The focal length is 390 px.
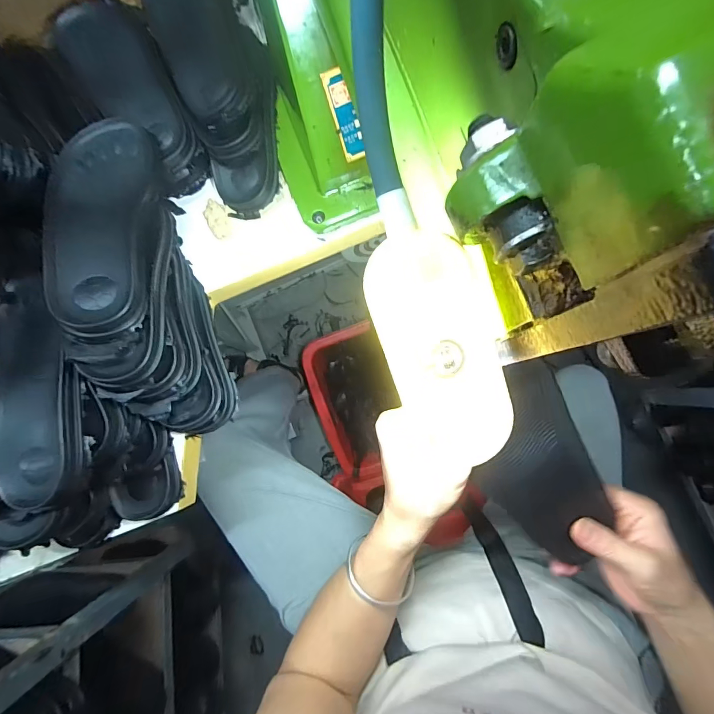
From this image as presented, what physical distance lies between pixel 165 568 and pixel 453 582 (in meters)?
0.652

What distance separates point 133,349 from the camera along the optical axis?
0.313m

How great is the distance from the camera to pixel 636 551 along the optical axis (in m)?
0.293

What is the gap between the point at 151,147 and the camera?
366 millimetres

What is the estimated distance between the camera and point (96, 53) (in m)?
0.407

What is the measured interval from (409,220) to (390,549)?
0.826ft

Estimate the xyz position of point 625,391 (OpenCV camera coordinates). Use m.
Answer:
(0.726, 0.094, 1.045)

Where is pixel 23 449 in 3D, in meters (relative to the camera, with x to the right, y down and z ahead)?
(-0.268, 0.074, 0.310)

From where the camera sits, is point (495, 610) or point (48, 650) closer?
point (495, 610)

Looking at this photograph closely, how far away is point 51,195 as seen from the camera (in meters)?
0.325

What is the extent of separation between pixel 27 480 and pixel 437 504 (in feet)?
1.072

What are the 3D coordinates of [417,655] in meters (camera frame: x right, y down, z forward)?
(0.053, 0.262, 0.339)

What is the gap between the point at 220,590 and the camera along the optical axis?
105.9 cm

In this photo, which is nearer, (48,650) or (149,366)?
(149,366)

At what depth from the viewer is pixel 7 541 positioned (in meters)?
0.339

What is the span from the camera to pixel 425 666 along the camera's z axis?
33.0cm

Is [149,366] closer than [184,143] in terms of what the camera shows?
Yes

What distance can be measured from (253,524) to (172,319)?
1.108 feet

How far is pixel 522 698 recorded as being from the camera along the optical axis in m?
0.257

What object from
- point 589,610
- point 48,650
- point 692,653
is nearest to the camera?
point 692,653

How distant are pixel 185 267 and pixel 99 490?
0.230m

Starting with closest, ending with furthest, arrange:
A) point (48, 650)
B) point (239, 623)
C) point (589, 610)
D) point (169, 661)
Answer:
point (589, 610) → point (48, 650) → point (169, 661) → point (239, 623)

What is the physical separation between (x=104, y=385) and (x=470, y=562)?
41.1 centimetres
